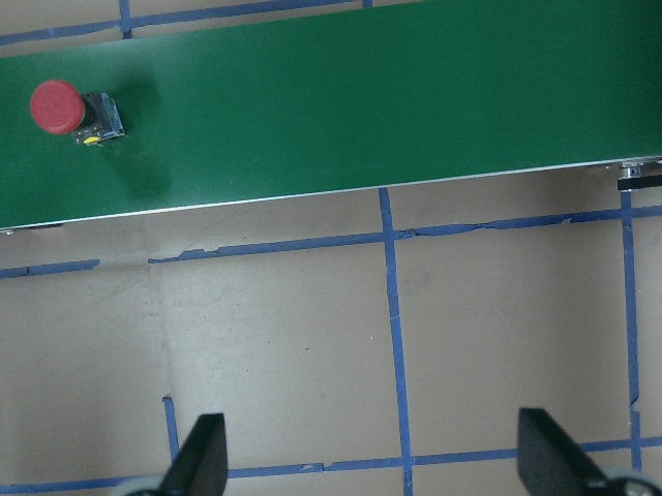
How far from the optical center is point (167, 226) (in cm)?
49.6

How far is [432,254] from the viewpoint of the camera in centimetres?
48.9

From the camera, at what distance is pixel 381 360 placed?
0.50 metres

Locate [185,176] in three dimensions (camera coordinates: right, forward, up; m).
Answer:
(-0.128, 0.419, 0.063)

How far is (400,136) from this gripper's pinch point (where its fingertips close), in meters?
0.29

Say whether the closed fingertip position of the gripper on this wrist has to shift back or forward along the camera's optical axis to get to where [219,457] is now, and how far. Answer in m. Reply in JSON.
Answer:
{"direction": "back", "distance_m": 0.023}

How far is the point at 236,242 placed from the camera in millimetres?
495

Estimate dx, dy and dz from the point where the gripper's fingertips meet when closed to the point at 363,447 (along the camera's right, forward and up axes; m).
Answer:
(0.020, 0.350, -0.155)

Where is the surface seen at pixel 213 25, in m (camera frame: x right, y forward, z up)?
(-0.119, 0.477, 0.222)

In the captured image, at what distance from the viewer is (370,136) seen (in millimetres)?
410

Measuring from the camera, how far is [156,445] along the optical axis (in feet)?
1.70

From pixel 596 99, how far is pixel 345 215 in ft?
0.80

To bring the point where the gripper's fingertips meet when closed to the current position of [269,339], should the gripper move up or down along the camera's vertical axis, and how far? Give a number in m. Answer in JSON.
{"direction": "down", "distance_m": 0.038}

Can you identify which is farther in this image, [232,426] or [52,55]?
[232,426]

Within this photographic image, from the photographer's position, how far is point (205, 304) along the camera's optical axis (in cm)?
50.2

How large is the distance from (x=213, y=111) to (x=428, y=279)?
0.861 ft

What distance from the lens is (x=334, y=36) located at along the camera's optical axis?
0.41 m

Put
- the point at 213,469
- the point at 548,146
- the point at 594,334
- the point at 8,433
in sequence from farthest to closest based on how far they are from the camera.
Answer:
the point at 8,433 > the point at 594,334 > the point at 548,146 > the point at 213,469

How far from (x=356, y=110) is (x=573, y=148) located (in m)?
0.18

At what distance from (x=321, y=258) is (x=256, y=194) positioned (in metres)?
0.11

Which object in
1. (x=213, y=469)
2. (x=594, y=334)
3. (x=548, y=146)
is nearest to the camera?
(x=213, y=469)

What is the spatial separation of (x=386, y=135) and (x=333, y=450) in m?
0.33

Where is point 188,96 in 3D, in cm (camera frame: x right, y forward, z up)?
(-12.5, 41.6, 13.1)

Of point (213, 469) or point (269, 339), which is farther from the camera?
point (269, 339)

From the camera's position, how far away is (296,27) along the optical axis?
0.41 meters

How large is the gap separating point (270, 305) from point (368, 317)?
10.3cm

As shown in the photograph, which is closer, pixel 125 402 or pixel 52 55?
pixel 52 55
